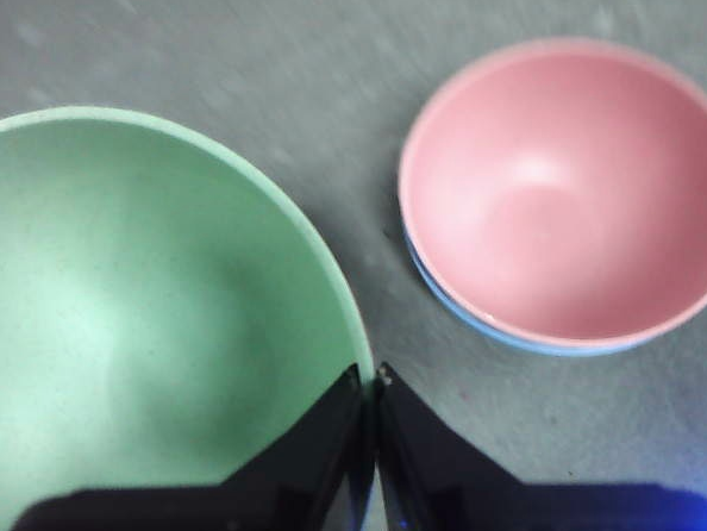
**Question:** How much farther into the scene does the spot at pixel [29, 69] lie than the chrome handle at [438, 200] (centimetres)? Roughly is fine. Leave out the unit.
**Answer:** Not in the image

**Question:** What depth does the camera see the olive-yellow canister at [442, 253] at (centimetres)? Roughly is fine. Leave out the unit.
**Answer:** No olive-yellow canister in view

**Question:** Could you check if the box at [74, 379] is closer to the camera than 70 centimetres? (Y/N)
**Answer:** Box not found

